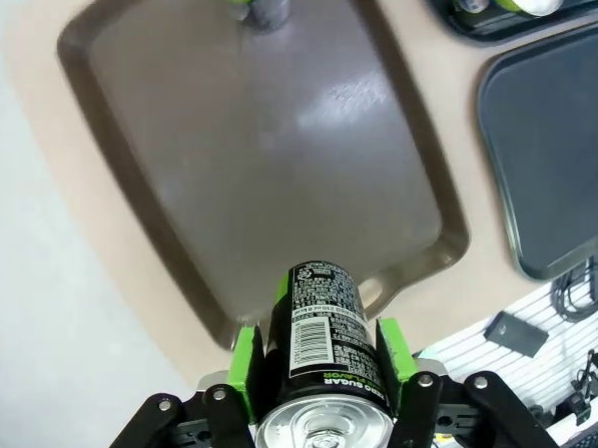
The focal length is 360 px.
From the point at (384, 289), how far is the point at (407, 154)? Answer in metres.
approx. 0.136 m

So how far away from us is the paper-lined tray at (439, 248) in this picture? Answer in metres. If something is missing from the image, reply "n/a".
n/a

